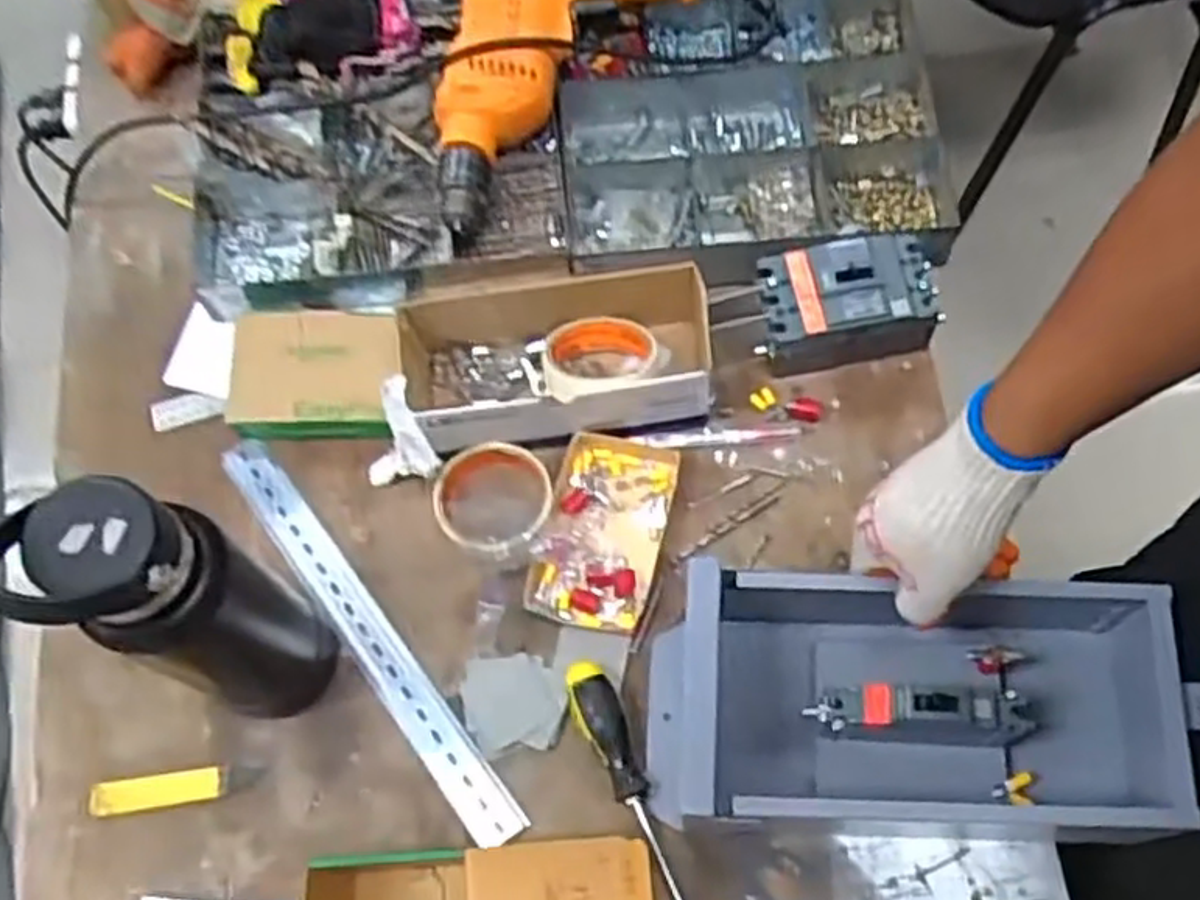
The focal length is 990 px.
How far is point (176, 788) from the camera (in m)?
0.682
